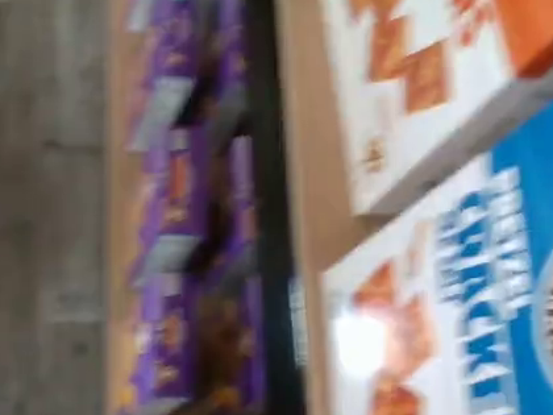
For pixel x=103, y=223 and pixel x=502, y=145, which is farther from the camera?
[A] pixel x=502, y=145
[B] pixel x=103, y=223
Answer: B
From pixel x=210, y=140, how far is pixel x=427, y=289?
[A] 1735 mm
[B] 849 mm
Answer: B
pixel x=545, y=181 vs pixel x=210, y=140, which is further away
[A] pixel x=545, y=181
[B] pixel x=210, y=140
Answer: B
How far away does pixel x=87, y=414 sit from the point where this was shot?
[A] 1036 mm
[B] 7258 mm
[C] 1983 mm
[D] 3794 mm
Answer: A
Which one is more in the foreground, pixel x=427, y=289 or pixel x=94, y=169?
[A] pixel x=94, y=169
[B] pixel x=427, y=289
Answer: B
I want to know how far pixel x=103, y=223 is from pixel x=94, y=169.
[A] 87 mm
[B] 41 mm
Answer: A
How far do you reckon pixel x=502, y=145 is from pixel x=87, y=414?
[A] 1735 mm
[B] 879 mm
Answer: B
